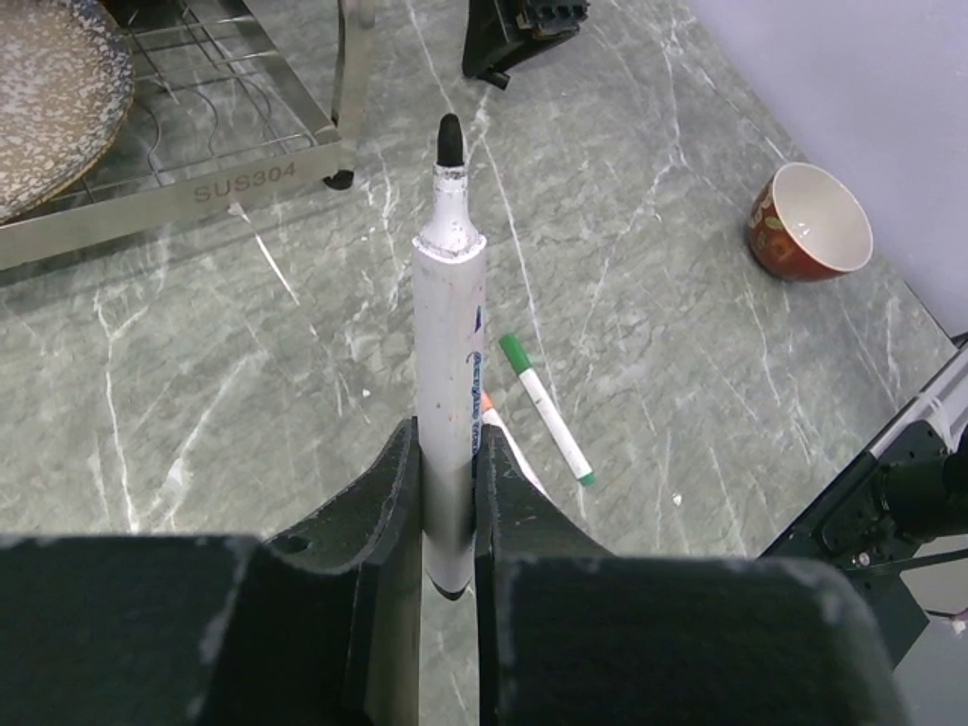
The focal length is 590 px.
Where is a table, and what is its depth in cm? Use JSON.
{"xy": [681, 425], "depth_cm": 47.2}
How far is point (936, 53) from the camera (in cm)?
58.4
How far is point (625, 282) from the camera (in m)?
0.509
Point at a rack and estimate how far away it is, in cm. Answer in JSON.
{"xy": [229, 188], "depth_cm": 35.8}
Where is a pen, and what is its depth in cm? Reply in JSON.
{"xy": [449, 318], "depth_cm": 9.9}
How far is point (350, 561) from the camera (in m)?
0.071
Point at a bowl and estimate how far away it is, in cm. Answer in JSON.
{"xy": [809, 226], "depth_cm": 57.4}
